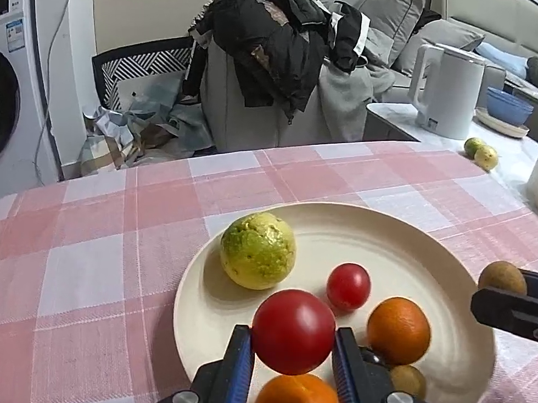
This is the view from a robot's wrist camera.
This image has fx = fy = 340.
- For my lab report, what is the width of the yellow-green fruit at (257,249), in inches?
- Just about 1.8 in.
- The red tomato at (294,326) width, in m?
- Somewhere near 0.030 m.
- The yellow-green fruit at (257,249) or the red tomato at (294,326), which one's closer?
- The red tomato is in front.
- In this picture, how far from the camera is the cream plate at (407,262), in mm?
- The camera is 252 mm from the cream plate at (407,262).
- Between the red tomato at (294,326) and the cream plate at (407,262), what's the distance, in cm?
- About 16.6 cm apart.
